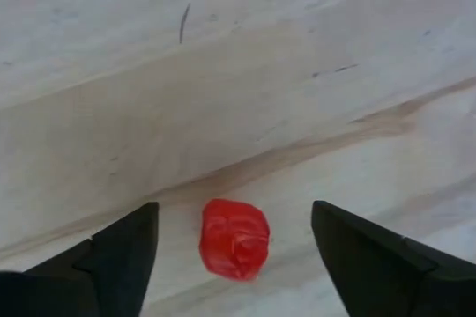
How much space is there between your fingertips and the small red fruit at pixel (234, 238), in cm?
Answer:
1.7 cm
